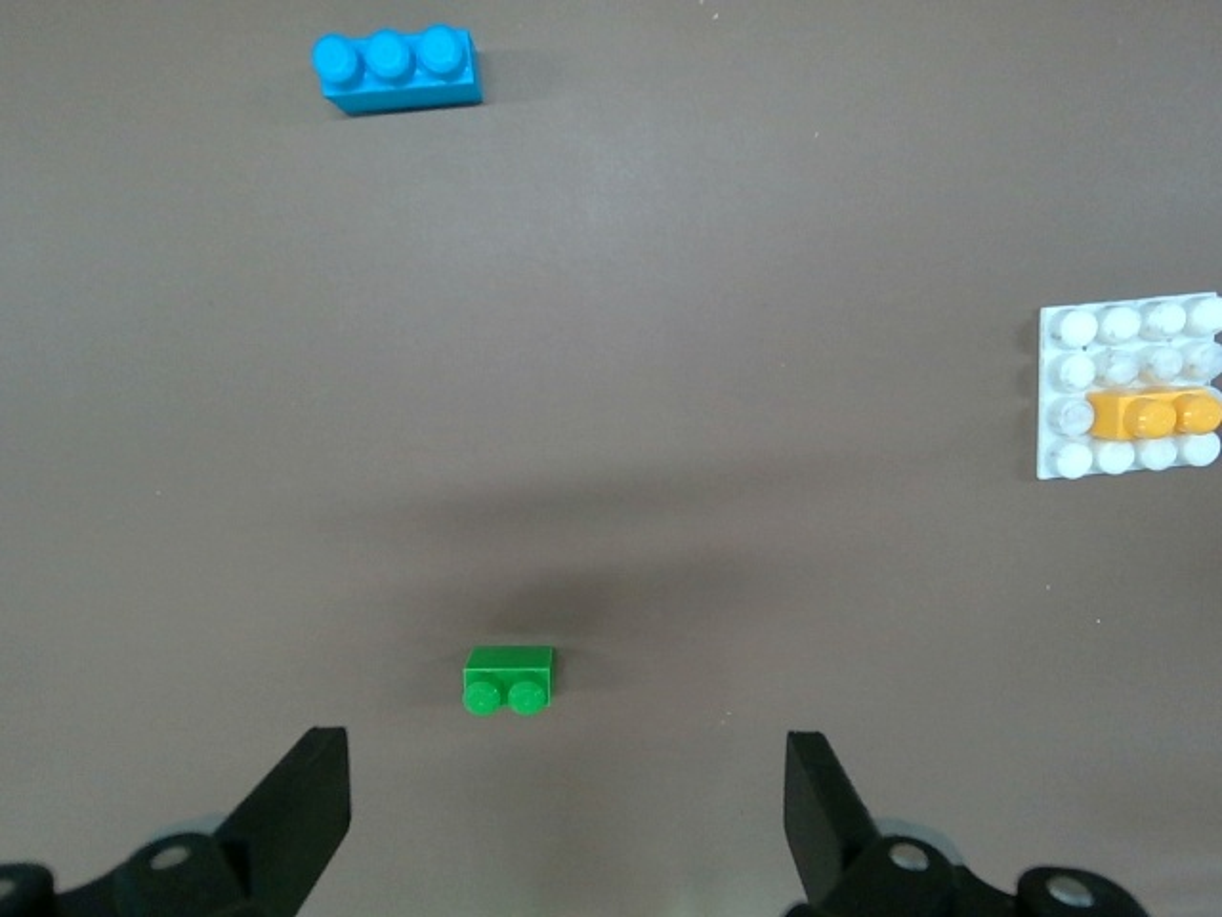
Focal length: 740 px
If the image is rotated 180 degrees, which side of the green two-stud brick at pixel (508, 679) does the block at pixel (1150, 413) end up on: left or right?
Left
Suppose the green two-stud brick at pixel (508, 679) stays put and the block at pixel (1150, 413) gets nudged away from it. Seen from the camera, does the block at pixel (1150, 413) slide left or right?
Right
